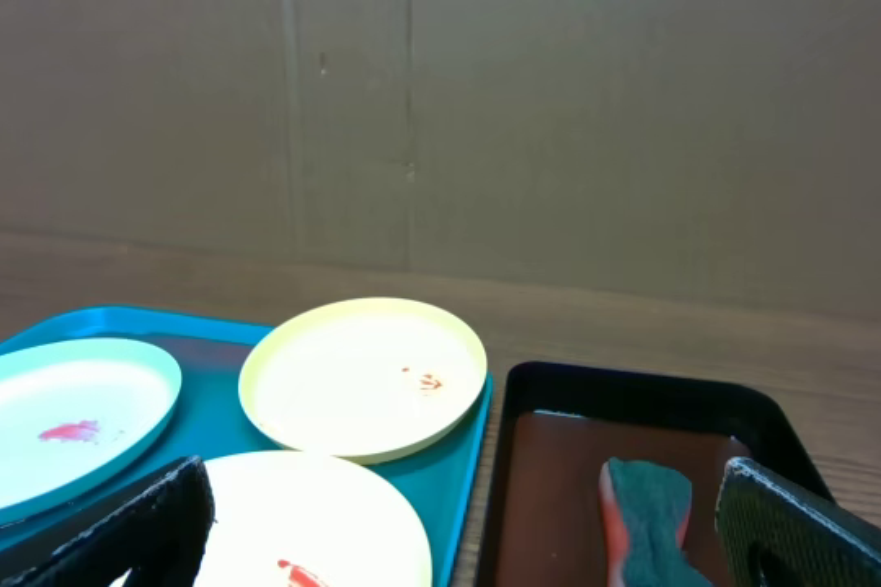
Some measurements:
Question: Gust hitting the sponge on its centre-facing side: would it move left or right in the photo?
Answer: Right.

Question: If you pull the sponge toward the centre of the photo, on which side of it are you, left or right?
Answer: Left.

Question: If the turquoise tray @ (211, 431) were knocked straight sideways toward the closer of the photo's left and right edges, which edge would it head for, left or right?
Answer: Left.

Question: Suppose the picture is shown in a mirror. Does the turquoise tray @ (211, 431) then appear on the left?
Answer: No.

